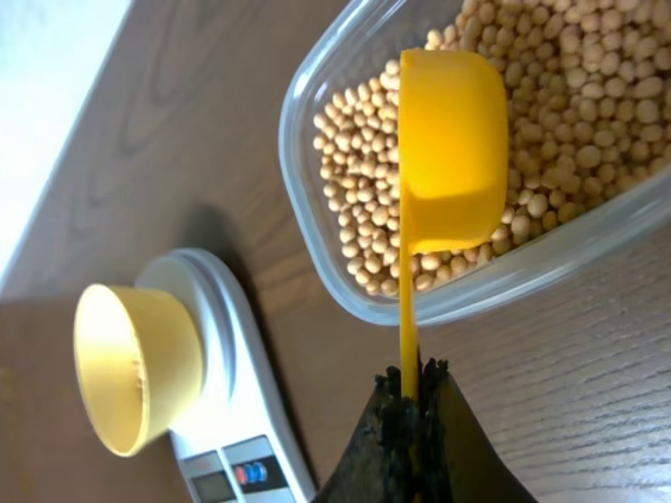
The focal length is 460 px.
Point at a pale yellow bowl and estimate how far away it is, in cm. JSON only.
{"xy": [137, 344], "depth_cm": 27.8}
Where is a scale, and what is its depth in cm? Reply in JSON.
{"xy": [241, 461], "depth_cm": 33.4}
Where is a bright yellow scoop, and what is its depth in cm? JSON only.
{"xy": [442, 229], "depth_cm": 12.5}
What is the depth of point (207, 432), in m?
0.36
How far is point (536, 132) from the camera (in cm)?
15.8
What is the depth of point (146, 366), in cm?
27.6
